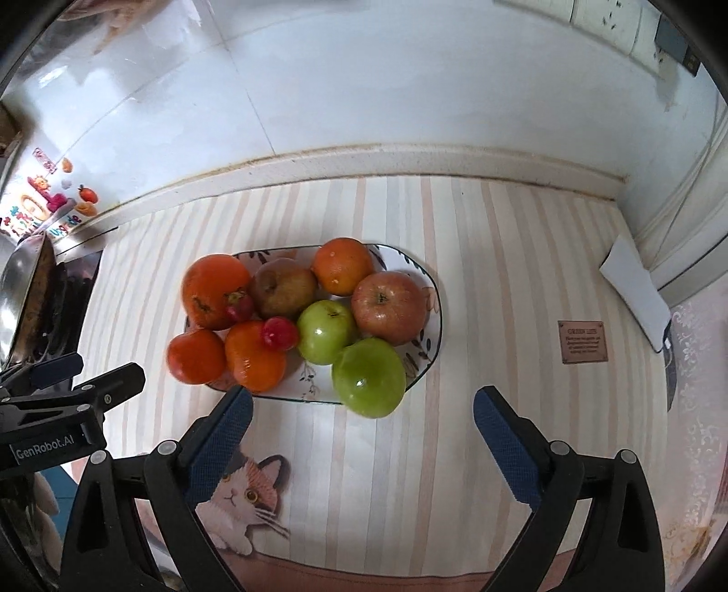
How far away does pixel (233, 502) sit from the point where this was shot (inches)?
8.9

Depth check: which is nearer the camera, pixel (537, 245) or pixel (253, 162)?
pixel (537, 245)

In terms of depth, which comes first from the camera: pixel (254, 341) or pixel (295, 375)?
pixel (254, 341)

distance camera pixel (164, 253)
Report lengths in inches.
14.2

